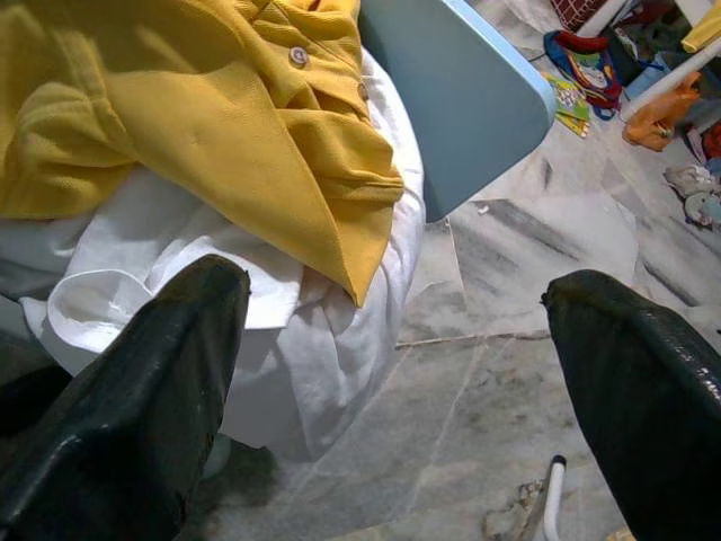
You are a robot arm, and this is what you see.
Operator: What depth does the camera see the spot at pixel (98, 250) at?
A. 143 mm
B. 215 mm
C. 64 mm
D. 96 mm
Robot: B
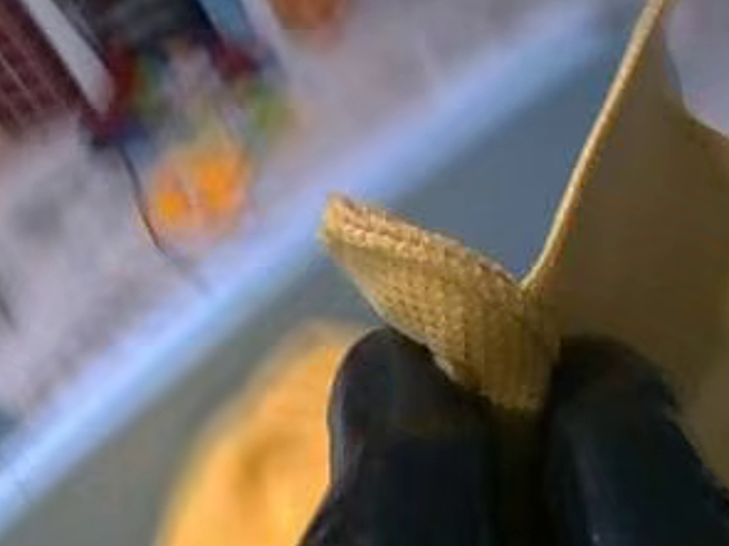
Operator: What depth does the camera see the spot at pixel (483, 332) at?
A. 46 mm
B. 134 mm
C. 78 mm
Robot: C
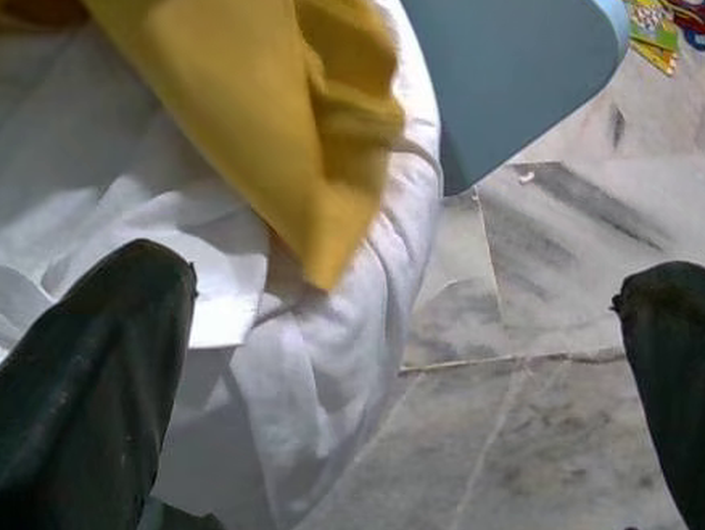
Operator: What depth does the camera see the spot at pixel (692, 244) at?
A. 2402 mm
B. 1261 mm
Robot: B
